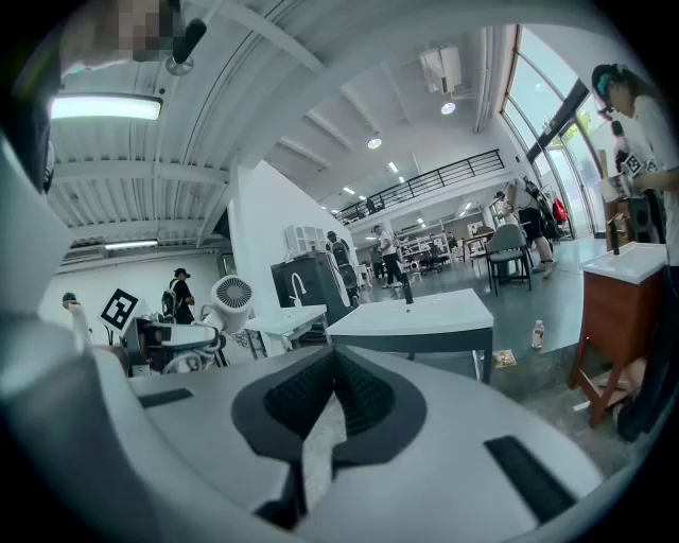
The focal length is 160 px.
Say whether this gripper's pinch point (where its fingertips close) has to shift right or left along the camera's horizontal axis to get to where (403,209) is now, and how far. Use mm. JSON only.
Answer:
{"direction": "right", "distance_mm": 2538}

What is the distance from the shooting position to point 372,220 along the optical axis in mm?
6568

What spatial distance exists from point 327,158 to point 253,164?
617.2 cm

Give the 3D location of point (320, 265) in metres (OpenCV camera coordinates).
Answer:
(-0.211, -0.036, 1.835)

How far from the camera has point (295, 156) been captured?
595.0 cm

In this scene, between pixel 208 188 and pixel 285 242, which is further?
pixel 285 242

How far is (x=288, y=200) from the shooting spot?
136.99 inches

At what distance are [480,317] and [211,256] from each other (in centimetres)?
539.3

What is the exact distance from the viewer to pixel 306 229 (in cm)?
340.2

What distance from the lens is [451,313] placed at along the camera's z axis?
0.557 m

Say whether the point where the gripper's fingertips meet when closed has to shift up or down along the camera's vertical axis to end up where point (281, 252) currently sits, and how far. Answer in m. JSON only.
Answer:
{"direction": "up", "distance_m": 0.361}

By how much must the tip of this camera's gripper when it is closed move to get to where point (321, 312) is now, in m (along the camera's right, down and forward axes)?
(-0.137, 0.311, 1.197)

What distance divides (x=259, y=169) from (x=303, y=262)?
2.816 m

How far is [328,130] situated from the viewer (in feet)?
16.328

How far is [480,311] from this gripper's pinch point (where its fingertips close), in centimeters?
65.2

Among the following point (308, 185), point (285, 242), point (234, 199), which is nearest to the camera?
point (234, 199)

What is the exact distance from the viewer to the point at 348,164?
22.451 ft

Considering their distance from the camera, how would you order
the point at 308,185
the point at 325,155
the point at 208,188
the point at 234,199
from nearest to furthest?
the point at 234,199 → the point at 208,188 → the point at 325,155 → the point at 308,185

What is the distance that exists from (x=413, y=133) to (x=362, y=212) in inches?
165.03

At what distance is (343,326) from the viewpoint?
0.796m

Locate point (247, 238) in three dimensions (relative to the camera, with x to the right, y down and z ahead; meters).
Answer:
(-1.021, -0.343, 1.633)

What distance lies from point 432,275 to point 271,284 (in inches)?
155.35

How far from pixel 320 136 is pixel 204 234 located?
18.437ft

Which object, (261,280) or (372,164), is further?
(372,164)

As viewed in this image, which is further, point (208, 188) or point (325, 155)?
point (325, 155)

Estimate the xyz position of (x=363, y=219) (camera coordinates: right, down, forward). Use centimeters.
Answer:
(105.2, -217.3, 677.3)

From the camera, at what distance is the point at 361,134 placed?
5.424m
